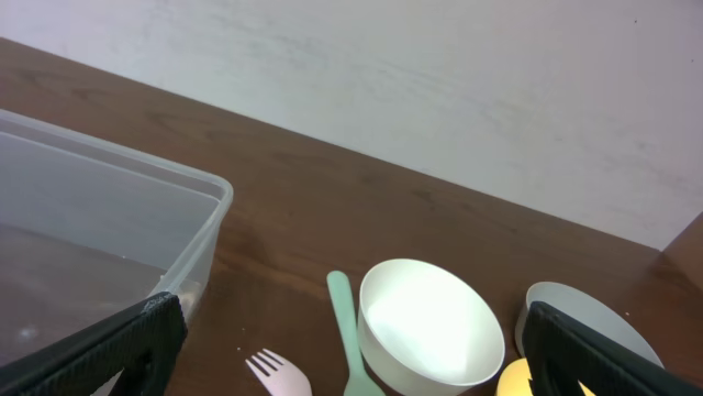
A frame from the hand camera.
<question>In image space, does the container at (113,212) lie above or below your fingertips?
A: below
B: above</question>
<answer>B</answer>
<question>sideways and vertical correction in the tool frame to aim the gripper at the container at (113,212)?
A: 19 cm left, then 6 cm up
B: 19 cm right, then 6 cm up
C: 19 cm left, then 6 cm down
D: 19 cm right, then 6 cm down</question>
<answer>C</answer>
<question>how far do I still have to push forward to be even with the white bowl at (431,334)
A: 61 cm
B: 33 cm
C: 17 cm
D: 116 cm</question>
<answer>C</answer>
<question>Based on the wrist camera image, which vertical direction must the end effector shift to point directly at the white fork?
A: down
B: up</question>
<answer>A</answer>
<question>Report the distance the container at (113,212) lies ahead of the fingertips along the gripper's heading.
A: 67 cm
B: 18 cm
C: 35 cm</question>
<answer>B</answer>
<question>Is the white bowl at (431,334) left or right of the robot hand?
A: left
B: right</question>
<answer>B</answer>
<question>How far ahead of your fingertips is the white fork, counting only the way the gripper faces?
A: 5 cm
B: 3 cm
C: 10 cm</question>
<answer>C</answer>
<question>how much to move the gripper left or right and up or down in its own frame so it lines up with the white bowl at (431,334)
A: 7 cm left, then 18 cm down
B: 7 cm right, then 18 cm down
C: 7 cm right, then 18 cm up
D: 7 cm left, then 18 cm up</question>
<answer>B</answer>
